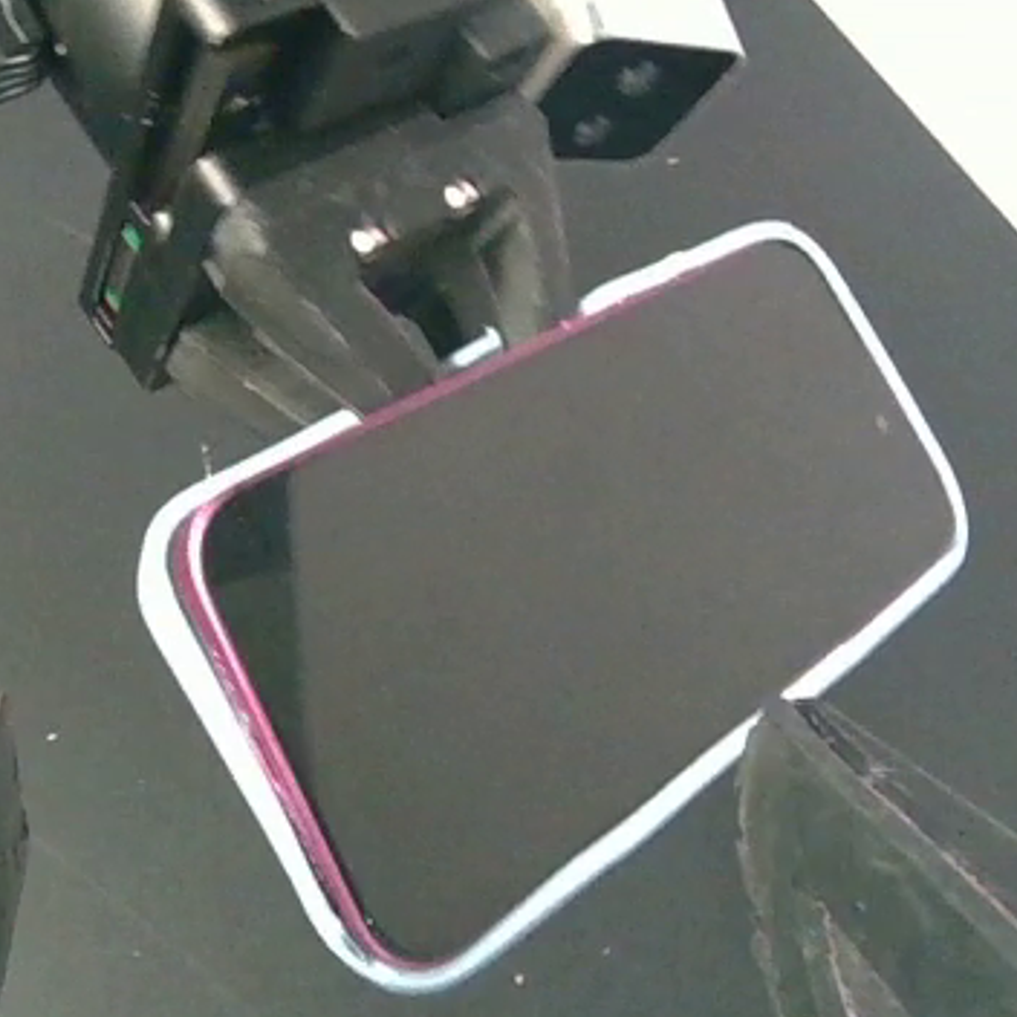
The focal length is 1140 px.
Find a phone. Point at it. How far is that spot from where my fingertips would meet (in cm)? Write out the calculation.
Where the fingertips would meet: pixel (385, 764), depth ≈ 9.6 cm
Phone: pixel (475, 625), depth ≈ 16.4 cm
Forward = object depth − fingertip depth = 16.4 − 9.6 = 6.8 cm
Right of the fingertips ≈ 1.5 cm
Down from the fingertips ≈ 0.4 cm
Straight-line distance = √(forward² + right² + down²) = √(6.8² + 1.5² + 0.4²) = 7.0 cm
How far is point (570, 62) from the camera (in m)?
0.218
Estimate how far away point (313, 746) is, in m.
0.150
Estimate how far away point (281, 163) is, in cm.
17.8
